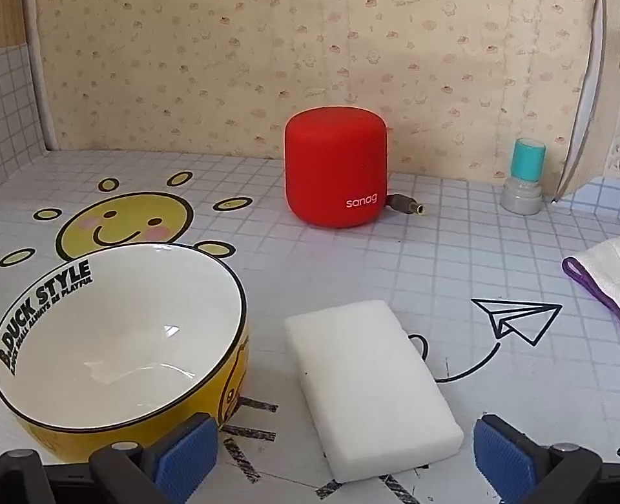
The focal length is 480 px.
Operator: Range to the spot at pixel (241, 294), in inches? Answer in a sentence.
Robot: From where the picture was taken, the spot at pixel (241, 294) is about 7.8 in away.
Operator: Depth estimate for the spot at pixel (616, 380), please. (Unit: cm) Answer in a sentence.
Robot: The estimated depth of the spot at pixel (616, 380) from the camera is 23.0 cm.
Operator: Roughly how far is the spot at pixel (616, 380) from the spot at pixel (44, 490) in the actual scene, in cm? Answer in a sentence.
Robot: The estimated distance from the spot at pixel (44, 490) to the spot at pixel (616, 380) is 27.8 cm.
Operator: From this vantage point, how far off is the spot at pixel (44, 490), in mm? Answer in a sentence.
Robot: The spot at pixel (44, 490) is at a depth of 66 mm.
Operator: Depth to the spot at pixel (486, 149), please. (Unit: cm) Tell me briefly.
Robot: The spot at pixel (486, 149) sits 43.0 cm from the camera.
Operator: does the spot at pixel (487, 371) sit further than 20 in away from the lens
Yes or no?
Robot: No.
